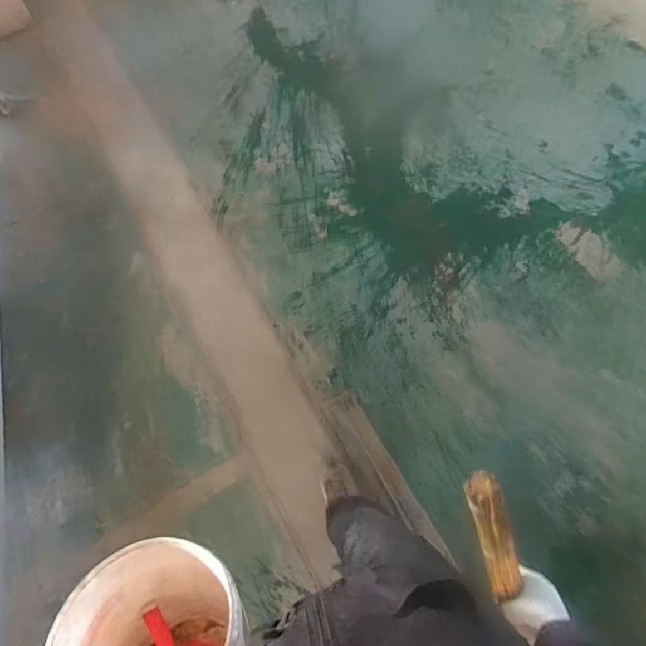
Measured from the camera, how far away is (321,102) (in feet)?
6.954

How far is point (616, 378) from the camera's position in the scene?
160.2 cm

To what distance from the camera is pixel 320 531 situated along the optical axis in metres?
1.335

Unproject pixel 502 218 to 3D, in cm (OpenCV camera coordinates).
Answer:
(76.6, -44.9, 182.1)

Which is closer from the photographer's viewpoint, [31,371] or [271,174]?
[31,371]

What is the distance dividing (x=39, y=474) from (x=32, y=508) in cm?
10.3

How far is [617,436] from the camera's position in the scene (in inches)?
57.15

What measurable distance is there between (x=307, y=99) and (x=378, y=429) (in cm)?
163.6

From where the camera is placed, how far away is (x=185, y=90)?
2.168m

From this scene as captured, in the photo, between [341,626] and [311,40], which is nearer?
[341,626]

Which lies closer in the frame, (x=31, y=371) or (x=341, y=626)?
(x=341, y=626)

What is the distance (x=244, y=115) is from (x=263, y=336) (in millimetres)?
1196

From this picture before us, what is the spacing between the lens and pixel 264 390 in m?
1.528

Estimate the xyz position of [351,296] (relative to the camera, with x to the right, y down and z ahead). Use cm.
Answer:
(11.2, -10.6, 170.2)

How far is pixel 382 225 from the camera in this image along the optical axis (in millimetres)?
1825

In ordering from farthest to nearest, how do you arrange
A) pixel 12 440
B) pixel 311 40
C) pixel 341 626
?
pixel 311 40 > pixel 12 440 > pixel 341 626

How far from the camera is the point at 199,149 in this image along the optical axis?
2021 millimetres

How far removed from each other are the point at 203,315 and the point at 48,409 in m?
0.612

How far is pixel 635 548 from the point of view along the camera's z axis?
1.371 metres

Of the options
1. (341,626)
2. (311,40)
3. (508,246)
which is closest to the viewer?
(341,626)

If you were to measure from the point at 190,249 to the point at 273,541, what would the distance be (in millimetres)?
1160

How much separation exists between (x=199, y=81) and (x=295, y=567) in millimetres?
2249

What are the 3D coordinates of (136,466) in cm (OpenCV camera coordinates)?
(-64.1, 49.4, 146.6)
